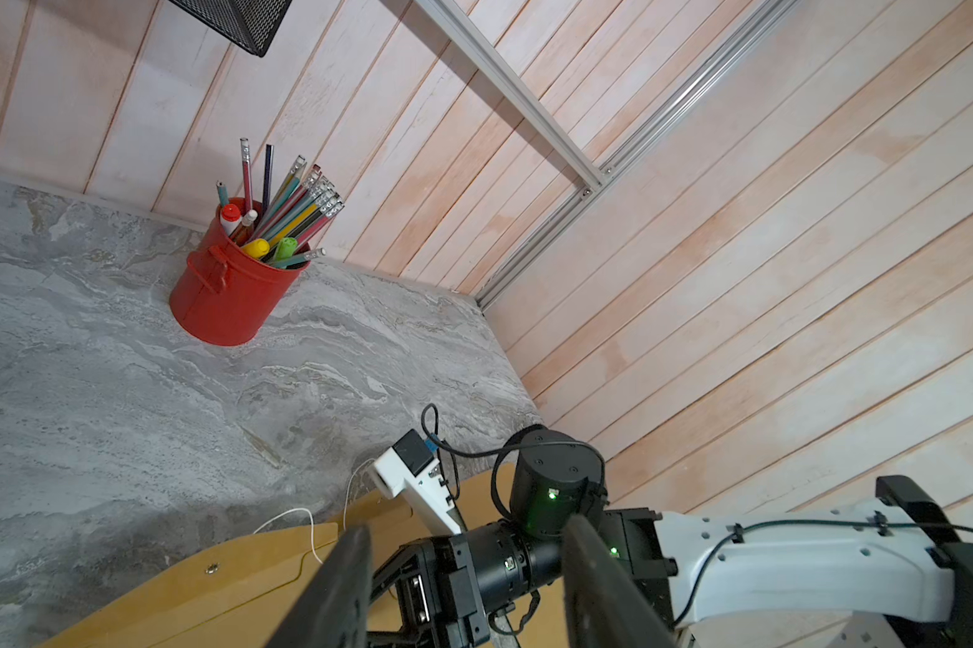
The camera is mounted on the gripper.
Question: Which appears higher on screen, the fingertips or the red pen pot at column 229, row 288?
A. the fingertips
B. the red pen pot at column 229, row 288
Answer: B

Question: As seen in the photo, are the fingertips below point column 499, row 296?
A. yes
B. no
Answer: A

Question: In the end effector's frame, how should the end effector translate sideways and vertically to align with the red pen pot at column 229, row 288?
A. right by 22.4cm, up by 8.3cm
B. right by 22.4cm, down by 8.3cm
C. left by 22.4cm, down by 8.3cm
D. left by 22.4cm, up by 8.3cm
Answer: C

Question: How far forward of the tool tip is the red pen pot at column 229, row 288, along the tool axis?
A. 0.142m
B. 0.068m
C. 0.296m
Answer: C

